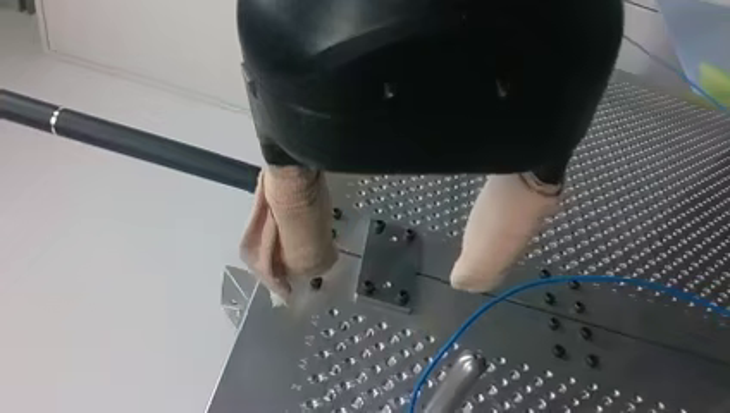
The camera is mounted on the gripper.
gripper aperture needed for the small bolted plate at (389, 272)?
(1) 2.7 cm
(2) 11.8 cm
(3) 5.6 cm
3
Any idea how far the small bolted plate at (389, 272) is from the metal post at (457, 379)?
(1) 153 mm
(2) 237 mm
2
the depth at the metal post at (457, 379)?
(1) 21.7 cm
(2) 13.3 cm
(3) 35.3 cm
1
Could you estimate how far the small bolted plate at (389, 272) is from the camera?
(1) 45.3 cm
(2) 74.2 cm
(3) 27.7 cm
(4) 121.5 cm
1
